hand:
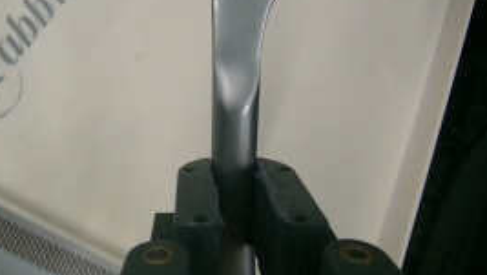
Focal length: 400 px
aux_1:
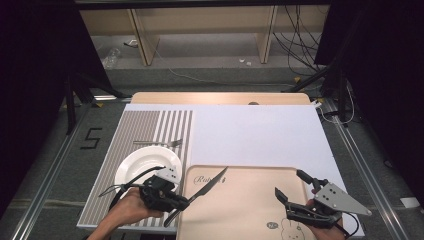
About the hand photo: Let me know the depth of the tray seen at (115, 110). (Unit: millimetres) 189
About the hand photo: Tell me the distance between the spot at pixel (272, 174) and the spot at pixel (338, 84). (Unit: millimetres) 162
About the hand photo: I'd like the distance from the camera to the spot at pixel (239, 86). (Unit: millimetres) 97
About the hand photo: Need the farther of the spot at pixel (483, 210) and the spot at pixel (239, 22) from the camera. spot at pixel (483, 210)
